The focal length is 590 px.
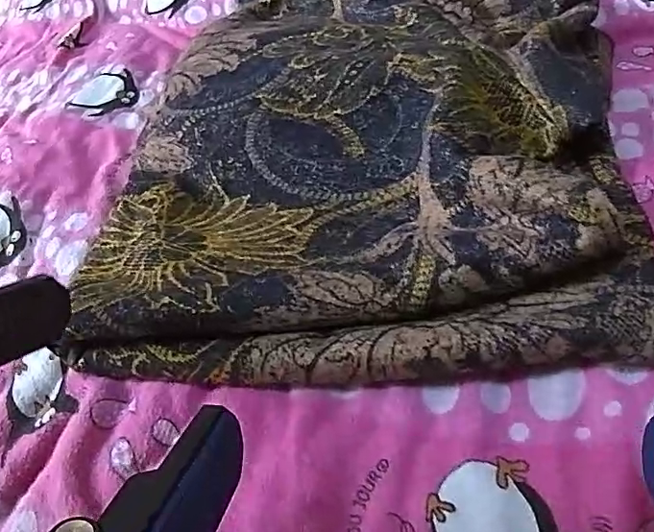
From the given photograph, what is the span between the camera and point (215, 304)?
0.20 metres

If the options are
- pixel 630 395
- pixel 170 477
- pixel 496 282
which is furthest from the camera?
pixel 496 282

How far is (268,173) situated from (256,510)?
126 millimetres

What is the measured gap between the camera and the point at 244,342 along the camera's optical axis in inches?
7.74

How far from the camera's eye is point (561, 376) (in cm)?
16.4

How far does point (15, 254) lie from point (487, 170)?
0.23m

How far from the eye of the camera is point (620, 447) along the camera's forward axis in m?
0.14

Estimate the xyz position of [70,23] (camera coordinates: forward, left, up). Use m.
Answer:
(0.459, 0.236, 0.207)

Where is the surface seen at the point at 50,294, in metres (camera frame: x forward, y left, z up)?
(0.170, 0.087, -0.009)

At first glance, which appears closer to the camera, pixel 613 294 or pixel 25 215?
pixel 613 294

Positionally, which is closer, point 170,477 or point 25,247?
point 170,477

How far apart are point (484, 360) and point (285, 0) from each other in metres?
0.28

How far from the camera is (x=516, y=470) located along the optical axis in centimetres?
14.7

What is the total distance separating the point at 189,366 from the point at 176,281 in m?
0.03

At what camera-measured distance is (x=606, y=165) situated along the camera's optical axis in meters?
0.21

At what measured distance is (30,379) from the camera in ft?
0.69

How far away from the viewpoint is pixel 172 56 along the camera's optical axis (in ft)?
1.26

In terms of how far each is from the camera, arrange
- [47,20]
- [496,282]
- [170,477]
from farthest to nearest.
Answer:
[47,20] > [496,282] > [170,477]

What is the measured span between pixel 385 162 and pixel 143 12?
325 millimetres

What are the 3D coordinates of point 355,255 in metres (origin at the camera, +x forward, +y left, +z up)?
(0.195, -0.009, 0.003)

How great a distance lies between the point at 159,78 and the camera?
0.36 m

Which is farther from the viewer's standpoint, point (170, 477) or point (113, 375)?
point (113, 375)

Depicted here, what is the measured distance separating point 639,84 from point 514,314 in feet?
0.57
